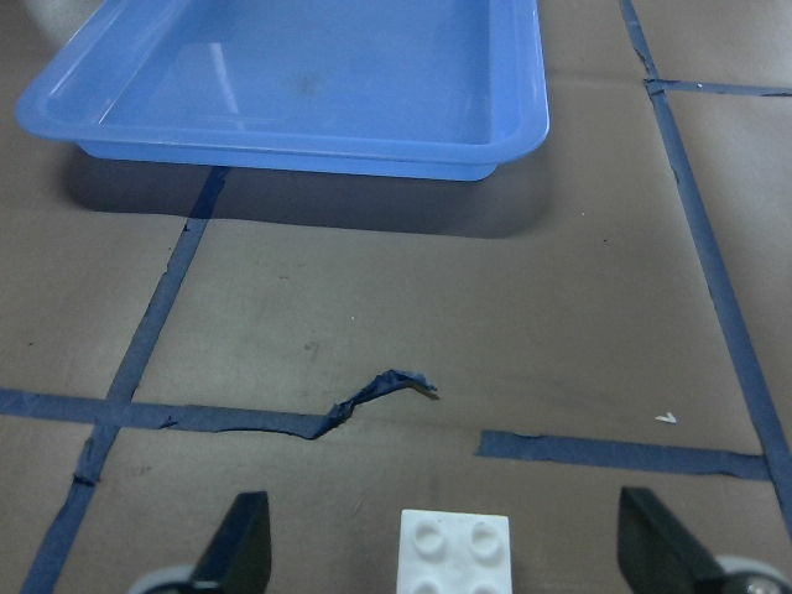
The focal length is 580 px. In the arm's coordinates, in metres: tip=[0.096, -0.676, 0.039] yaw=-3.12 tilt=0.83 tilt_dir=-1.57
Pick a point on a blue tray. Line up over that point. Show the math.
Blue tray: at (375, 87)
Going straight down, the gripper lands at: (438, 517)
Offset right in the image: about -0.022 m
Offset up in the image: about 0.259 m
Image right, in the arm's axes = (cos(yaw), sin(yaw)) = (cos(-3.12), sin(-3.12)) = (-1.000, -0.022)
Image up, in the arm's axes = (-sin(yaw), cos(yaw)) = (0.022, -1.000)
Move = offset right * image right + offset up * image up = -0.022 * (-1.000, -0.022) + 0.259 * (0.022, -1.000) = (0.028, -0.259) m
Goal = tip + move = (0.096, -0.676) + (0.028, -0.259) = (0.124, -0.935) m
Length of the move = sqrt(0.028^2 + (-0.259)^2) = 0.261 m
Lined up before the move (within 0.02 m)? 0.261 >= 0.02, so no
